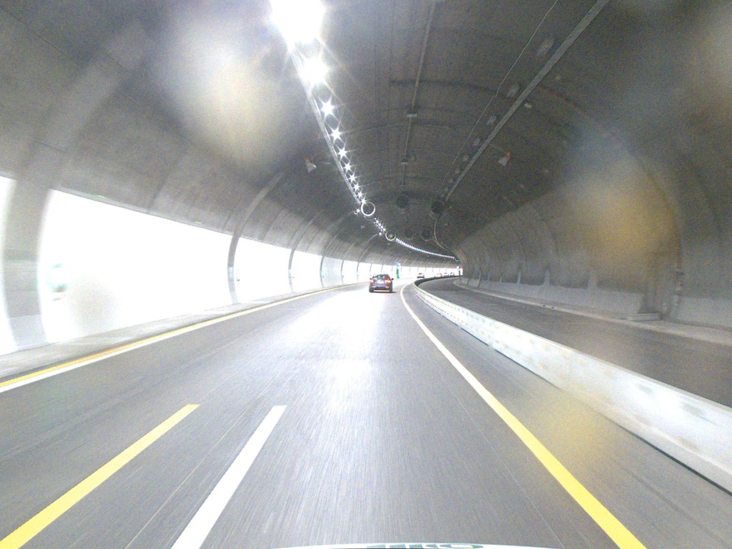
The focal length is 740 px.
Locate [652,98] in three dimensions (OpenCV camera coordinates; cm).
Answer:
(786, -460, 2006)

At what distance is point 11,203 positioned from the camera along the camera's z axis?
1374cm

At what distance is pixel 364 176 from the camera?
50370mm

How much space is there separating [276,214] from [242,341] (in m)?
25.2

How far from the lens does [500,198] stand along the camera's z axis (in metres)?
46.7

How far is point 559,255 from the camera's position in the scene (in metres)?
40.8

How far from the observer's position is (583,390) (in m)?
8.93

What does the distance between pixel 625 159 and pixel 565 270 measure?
1520cm

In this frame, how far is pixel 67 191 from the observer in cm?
1578

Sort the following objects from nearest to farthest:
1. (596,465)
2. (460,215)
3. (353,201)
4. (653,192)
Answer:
(596,465) < (653,192) < (353,201) < (460,215)

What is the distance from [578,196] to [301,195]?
16799 mm

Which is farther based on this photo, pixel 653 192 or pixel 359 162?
pixel 359 162

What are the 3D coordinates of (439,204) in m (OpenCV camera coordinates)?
(6.57, -5.92, 65.73)

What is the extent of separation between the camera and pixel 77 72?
1331cm

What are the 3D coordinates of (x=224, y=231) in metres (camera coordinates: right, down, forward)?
(-6.04, -1.74, 31.72)

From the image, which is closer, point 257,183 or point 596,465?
point 596,465

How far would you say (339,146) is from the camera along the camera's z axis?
36.5 m

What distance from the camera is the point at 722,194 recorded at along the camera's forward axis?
803 inches

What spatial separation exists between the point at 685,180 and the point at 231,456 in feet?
64.6

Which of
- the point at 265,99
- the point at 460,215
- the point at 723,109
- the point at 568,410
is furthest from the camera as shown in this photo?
the point at 460,215

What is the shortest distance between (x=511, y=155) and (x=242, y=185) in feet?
43.6

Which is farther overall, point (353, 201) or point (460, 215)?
point (460, 215)

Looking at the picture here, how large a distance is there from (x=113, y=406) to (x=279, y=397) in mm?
1883
